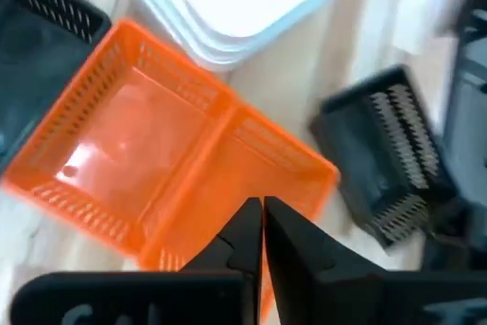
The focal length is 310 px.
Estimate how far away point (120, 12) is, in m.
0.289
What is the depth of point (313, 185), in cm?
29.3
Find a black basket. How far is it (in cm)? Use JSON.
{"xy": [17, 32], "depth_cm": 26.1}
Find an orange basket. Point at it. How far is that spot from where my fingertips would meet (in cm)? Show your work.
Where the fingertips would meet: pixel (262, 211), depth ≈ 11.0 cm
Orange basket: pixel (149, 153), depth ≈ 28.5 cm
Ahead = object depth - fingertip depth = 28.5 - 11.0 = 17.5 cm
Right of the fingertips ≈ -8.8 cm
Down from the fingertips ≈ -2.2 cm
Total distance = sqrt(ahead^2 + right^2 + down^2) = sqrt(17.5^2 + (-8.8)^2 + (-2.2)^2) = 19.7 cm
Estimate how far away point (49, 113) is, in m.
0.218
